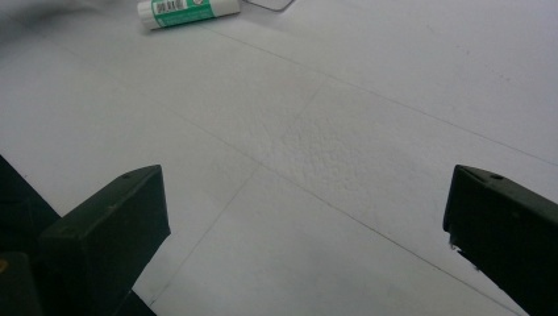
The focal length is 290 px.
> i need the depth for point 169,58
26.7 centimetres
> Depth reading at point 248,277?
16.6 centimetres
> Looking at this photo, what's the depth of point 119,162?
21.8 centimetres
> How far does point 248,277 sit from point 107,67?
24.0 centimetres
